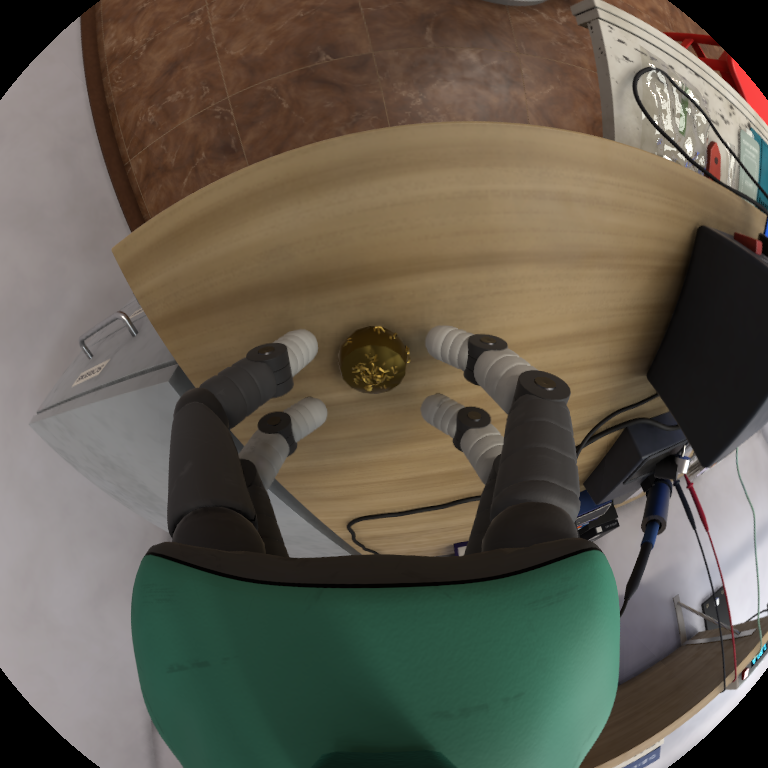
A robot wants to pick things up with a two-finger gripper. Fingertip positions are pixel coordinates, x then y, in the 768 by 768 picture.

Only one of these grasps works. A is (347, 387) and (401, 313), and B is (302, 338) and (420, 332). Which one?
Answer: A

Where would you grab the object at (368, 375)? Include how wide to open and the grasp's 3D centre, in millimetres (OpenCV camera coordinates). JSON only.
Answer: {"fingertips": [[316, 355], [429, 354]], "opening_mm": 58, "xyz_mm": [-6, -15, 146]}

